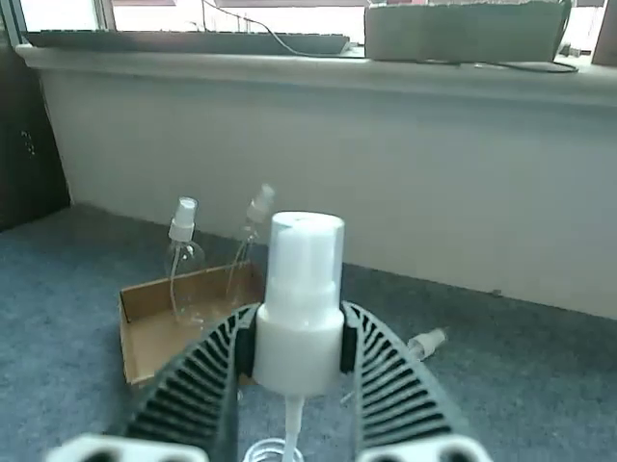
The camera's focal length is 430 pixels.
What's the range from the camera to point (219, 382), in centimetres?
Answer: It's roughly 9.4 centimetres from the lens.
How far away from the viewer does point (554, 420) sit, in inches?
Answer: Looks like 14.5 inches.
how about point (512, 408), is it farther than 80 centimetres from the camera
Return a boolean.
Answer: False
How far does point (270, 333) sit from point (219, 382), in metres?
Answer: Around 0.022 metres.
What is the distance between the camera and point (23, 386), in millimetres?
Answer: Roughly 401 millimetres from the viewpoint.
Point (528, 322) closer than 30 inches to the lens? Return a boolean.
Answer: True
